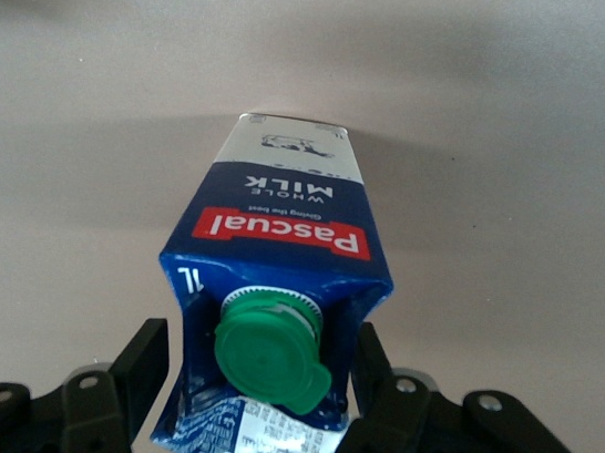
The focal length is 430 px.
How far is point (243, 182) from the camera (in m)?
0.179
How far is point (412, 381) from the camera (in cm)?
11.2
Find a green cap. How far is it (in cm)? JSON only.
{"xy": [268, 331], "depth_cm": 11.9}
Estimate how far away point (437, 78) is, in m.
0.285
